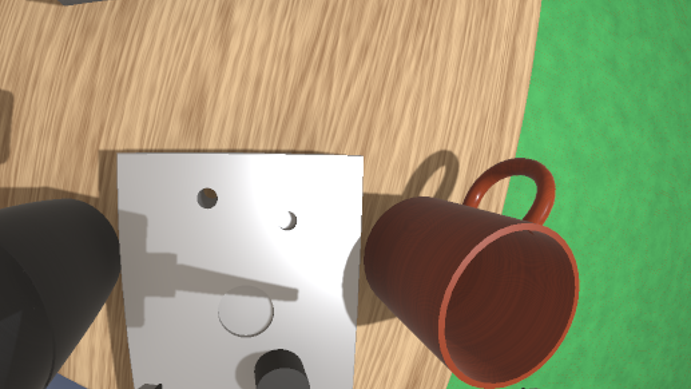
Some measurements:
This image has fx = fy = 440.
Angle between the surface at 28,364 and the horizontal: 89°
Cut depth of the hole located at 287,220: 0.6cm
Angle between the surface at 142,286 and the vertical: 90°
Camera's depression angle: 75°
